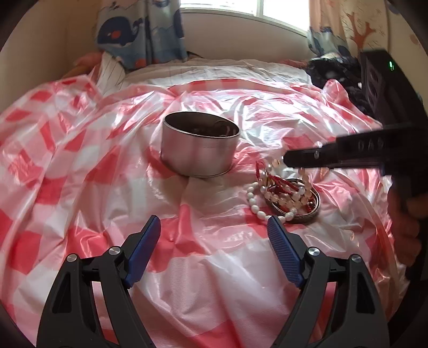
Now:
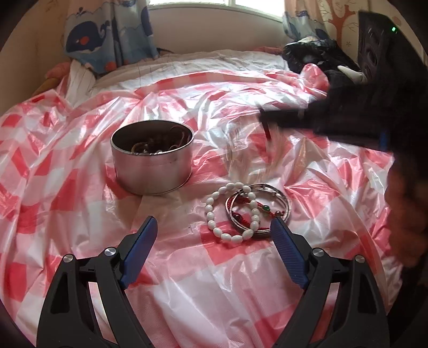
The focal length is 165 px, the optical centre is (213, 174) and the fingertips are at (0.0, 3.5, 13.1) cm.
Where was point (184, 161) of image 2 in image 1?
[230, 150]
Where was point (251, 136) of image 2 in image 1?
[284, 138]
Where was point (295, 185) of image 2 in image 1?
[322, 183]
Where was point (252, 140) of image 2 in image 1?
[285, 142]
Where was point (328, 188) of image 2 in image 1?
[350, 187]
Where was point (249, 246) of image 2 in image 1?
[289, 228]
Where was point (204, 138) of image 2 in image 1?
[241, 136]
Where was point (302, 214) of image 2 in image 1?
[331, 204]
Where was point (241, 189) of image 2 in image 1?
[278, 182]
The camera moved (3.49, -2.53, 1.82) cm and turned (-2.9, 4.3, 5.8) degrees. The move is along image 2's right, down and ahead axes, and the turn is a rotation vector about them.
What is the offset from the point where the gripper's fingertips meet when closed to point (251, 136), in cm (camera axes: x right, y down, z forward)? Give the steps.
Match in image 1: (284, 138)
Lens distortion: too large to triangulate
Depth by eye ~ 23.8 cm
Right of the camera ~ 5.8 cm
Down from the camera ~ -5.7 cm
From the fingertips = (right, down, depth) - fingertips = (5.8, -5.7, 23.8) - (0.0, 3.5, 13.1) = (5.8, -9.2, 10.7) cm
Would closing now pinch that exact spot? no
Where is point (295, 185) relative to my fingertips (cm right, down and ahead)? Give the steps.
Match in image 1: (322, 183)
Lens distortion: large, but it has little effect on this depth
Corrected for the turn = (322, 183) rotated by (2.9, -4.3, -5.8) degrees = (305, 164)
Parallax in y = 164 - 185 = -21 px
Pixels from centre = 164 - 174 = -10 px
Depth = (focal length * move down - pixels from centre * move ahead) / parallax = (165 * (-2.53) - (-10) * 1.82) / (-21) = (-417.45 - (-18.2)) / (-21) = -399.25 / (-21) = 19.0 cm
Right of the camera ~ 10.5 cm
Down from the camera ~ 1.4 cm
From the fingertips = (right, down, depth) - fingertips = (10.5, 1.4, 19.0) - (0.0, 3.5, 13.1) = (10.5, -2.1, 5.9) cm
Would closing now pinch that exact spot? no
